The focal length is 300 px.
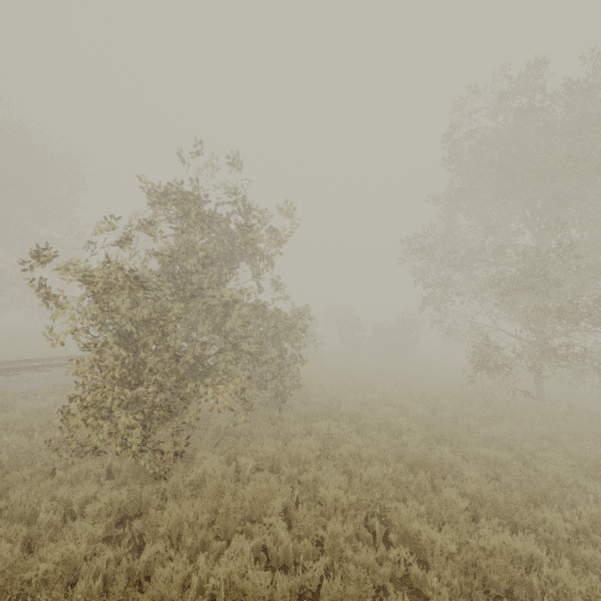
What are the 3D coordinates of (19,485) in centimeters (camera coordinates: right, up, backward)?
(-464, -304, -495)

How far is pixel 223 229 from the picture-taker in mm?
8789

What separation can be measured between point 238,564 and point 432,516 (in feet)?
11.8

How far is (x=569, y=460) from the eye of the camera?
7117 millimetres

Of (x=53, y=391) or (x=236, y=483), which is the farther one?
(x=53, y=391)

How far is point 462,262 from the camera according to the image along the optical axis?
15391 millimetres

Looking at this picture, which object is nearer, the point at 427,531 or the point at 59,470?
the point at 427,531

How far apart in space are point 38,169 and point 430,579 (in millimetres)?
31557

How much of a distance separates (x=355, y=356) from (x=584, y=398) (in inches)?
581

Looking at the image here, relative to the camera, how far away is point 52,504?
5262mm

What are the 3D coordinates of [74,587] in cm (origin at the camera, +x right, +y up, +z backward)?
(-276, -351, -368)

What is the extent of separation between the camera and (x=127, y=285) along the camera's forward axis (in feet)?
18.2

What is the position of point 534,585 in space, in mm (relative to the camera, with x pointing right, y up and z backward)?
(3128, -3805, -4012)

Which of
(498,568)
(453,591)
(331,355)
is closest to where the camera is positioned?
(453,591)

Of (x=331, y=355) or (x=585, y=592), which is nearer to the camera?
(x=585, y=592)

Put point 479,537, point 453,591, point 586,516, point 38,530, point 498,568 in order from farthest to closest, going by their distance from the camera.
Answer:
point 586,516 → point 479,537 → point 38,530 → point 498,568 → point 453,591

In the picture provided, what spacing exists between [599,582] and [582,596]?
49 cm

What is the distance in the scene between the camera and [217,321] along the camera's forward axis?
708 cm

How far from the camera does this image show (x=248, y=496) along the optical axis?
503cm

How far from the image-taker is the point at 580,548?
449 cm

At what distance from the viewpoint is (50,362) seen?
13.5m

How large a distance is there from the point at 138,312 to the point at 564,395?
19.7m

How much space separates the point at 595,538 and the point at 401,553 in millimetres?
3633
